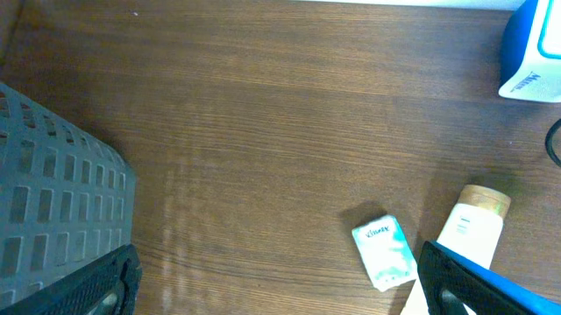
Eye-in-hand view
The grey slotted basket at [68, 180] on the left side of the tool? Reply YES or NO. YES.
What's the horizontal offset of the white tube at [470, 233] from the tool tip in this view? Right: 21.4 centimetres.
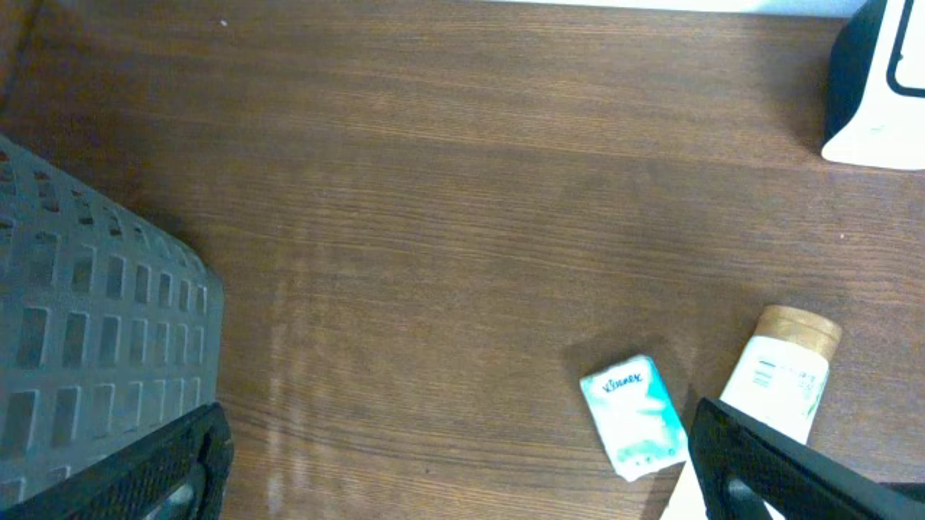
The grey slotted basket at [110, 291] on the left side of the tool? Reply YES or NO. YES.
